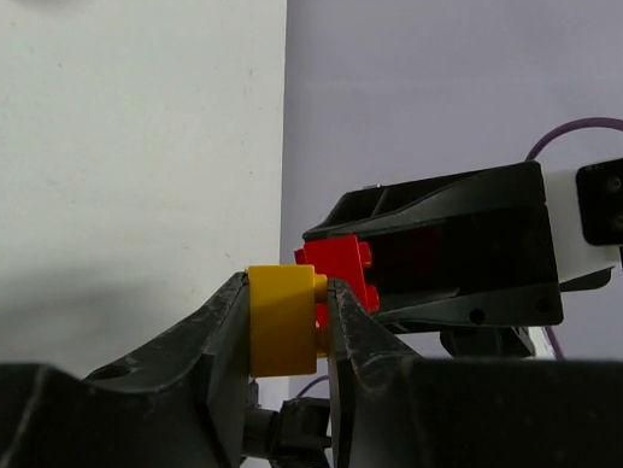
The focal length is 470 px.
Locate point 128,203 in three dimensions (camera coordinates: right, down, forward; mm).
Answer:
(-160, -27, 411)

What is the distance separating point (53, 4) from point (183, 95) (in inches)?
7.20

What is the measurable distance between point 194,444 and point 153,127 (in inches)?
16.49

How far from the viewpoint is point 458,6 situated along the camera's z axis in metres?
0.84

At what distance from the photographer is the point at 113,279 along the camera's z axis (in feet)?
1.30

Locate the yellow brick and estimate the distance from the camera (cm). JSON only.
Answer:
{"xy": [281, 332], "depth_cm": 13.2}

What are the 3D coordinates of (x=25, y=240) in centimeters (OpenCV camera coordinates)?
(-18.7, 0.4, 30.6)

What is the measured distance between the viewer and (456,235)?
0.816 feet

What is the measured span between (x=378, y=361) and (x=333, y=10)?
921mm

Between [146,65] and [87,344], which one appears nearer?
[87,344]

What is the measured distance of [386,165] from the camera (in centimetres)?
86.9

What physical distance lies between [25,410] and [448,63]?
910 mm

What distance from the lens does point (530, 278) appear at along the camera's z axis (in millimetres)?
237

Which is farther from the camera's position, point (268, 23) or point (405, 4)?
point (405, 4)

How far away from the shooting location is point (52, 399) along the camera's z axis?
0.04 metres

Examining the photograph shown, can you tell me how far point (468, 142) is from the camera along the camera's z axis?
838 mm

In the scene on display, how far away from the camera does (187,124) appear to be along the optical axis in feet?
1.67

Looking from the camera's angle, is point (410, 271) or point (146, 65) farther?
point (146, 65)
